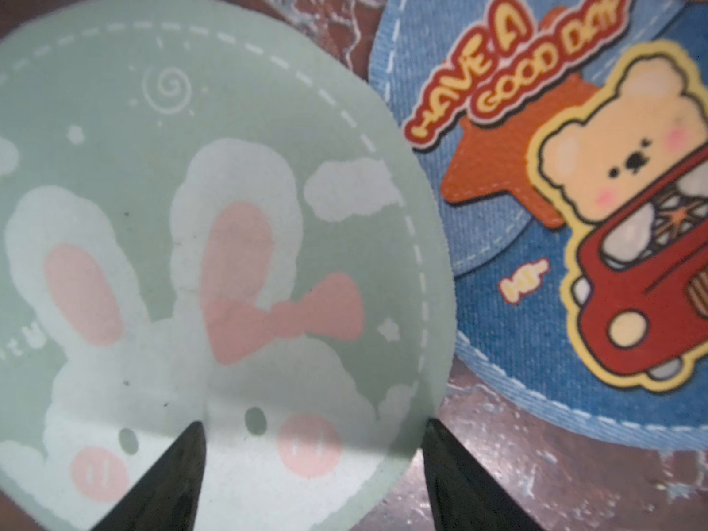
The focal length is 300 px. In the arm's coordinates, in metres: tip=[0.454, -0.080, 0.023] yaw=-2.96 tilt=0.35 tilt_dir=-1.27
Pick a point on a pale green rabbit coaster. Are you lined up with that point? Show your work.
Pale green rabbit coaster: at (176, 255)
Going straight down, the gripper lands at: (312, 427)
Offset right in the picture ≈ -0.042 m
Offset up in the picture ≈ 0.052 m
Picture right, in the arm's axes = (cos(yaw), sin(yaw)) = (cos(-2.96), sin(-2.96)) = (-0.984, -0.181)
Picture up, in the arm's axes = (-sin(yaw), cos(yaw)) = (0.181, -0.984)
Move = offset right * picture right + offset up * picture up = -0.042 * (-0.984, -0.181) + 0.052 * (0.181, -0.984) = (0.051, -0.044) m
New position = tip + move = (0.454, -0.080) + (0.051, -0.044) = (0.505, -0.124) m
Length of the move = sqrt(0.051^2 + (-0.044)^2) = 0.067 m
Lined up (within 0.02 m)? 0.067 >= 0.02, so no
